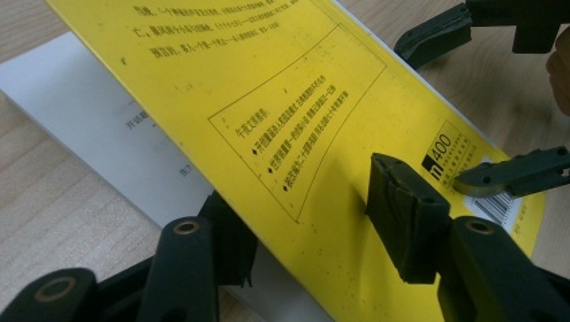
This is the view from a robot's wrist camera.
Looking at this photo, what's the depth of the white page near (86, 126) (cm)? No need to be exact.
roughly 12 centimetres
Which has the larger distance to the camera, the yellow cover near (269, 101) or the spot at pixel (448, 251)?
the yellow cover near (269, 101)
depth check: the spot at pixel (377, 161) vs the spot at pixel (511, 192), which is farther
the spot at pixel (511, 192)
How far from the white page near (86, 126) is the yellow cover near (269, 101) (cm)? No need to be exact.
roughly 8 centimetres
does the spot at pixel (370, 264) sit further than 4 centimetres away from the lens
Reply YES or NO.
YES
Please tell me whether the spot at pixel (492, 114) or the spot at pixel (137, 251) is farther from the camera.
the spot at pixel (492, 114)
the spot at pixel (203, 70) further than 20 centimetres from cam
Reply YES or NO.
NO
